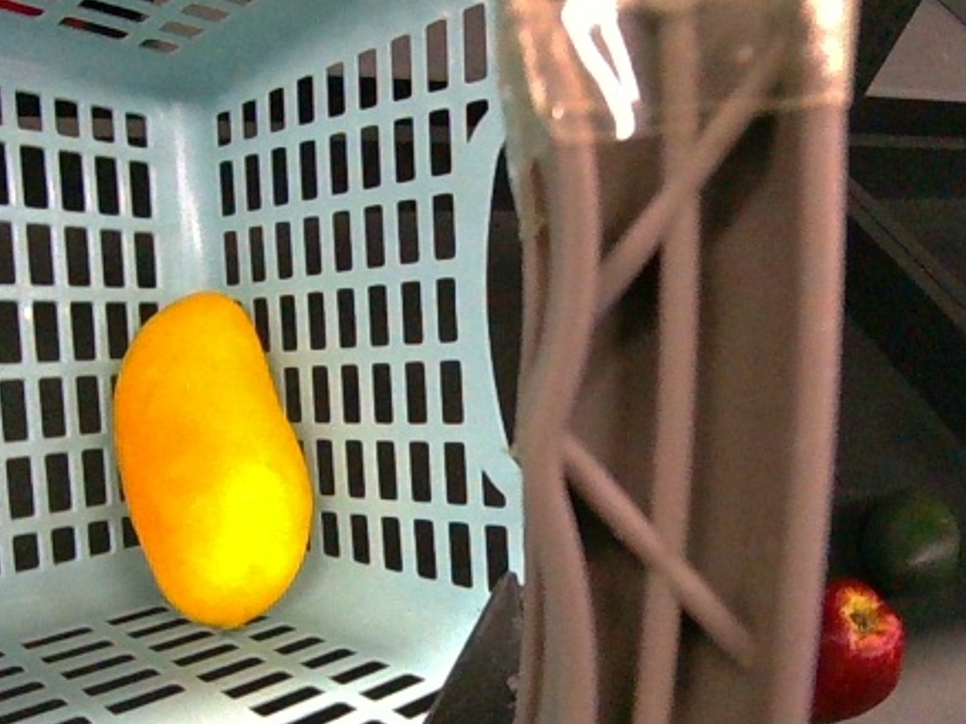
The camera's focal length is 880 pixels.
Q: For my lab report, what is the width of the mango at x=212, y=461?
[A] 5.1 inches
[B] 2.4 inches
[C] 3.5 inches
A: B
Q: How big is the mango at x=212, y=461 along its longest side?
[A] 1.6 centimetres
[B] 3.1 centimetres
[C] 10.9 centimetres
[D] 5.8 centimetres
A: C
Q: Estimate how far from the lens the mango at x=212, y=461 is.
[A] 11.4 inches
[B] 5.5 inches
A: A
